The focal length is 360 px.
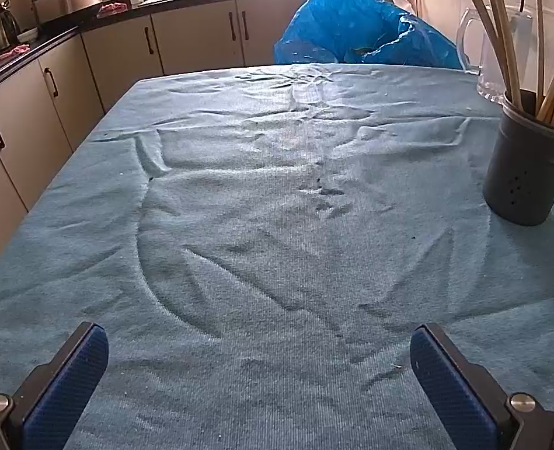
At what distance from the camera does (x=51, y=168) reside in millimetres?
1159

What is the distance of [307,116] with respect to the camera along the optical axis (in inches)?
16.93

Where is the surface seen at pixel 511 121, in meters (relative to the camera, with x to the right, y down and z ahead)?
(0.192, -0.083, 0.239)

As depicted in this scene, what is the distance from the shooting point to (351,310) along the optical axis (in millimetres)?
226

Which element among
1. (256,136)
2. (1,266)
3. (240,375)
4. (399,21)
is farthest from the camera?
(399,21)

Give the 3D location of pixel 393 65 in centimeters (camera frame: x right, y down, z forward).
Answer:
(21.0, -28.2, 57.1)

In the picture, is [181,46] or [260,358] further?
[181,46]

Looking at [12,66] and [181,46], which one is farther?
[181,46]

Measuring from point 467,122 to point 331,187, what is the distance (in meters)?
0.24

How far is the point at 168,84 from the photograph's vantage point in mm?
559

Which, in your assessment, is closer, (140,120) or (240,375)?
(240,375)

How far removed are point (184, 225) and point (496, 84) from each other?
505 millimetres

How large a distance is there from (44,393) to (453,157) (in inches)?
15.52

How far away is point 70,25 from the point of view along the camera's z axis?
1.24 m

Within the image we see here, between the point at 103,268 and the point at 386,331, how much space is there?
8.48 inches

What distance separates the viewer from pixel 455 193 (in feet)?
1.01

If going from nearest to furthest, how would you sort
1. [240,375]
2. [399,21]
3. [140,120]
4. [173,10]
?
[240,375]
[140,120]
[399,21]
[173,10]

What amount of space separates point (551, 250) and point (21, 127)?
1.37 m

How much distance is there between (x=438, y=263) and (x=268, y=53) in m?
1.40

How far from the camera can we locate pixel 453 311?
0.712 feet

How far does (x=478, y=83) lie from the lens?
486mm

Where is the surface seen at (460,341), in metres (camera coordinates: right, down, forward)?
(0.117, 0.074, 0.199)

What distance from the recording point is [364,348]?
20.5 cm
